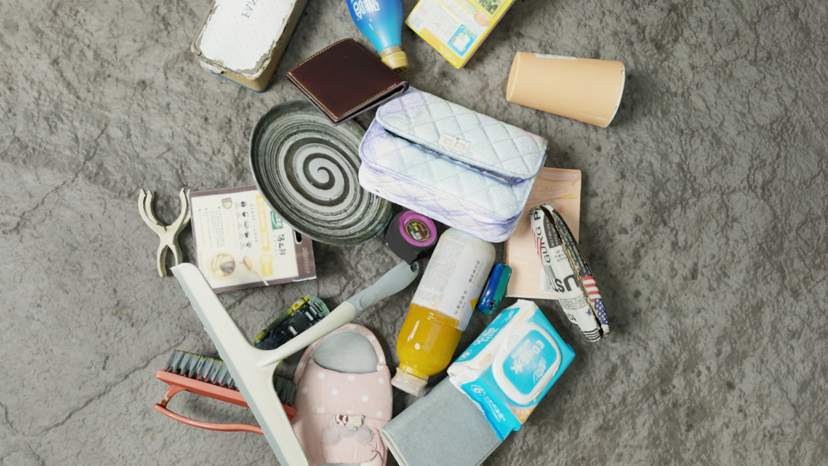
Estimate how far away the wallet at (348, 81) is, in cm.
66.5
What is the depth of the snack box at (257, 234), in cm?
65.9
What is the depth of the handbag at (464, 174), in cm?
65.6
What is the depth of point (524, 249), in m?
0.696
